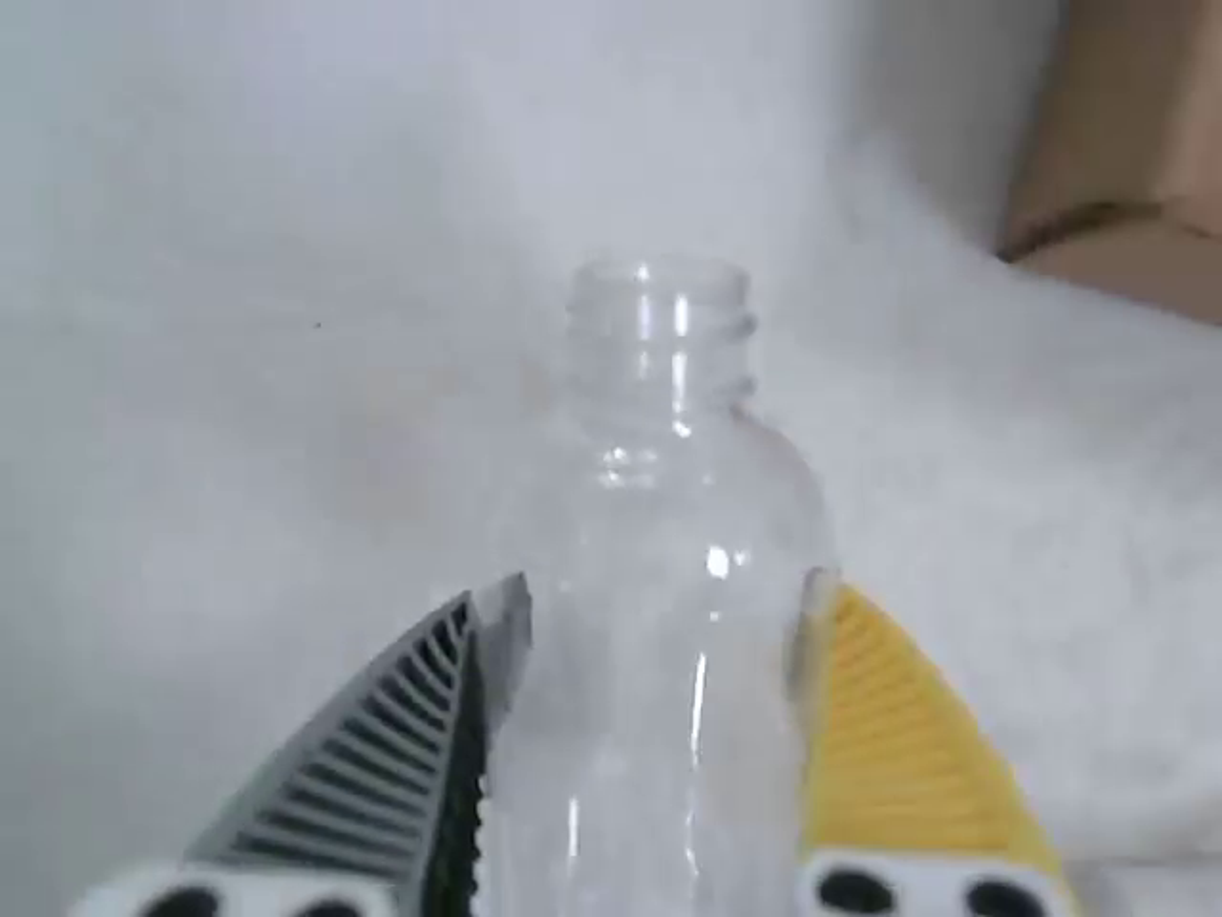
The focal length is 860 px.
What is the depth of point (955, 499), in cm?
17.6
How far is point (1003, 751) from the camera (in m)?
0.18
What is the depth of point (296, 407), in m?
0.18
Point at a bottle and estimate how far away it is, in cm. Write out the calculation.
Pixel: (646, 749)
Endpoints: (530, 580), (803, 609)
Size in pixels = √((803 - 530)² + (609 - 580)²) = 275 px
Physical size ≈ 4.1 cm
Depth = focal length × physical size / size in pixels = 860 × 4.1 / 275 = 12.8 cm
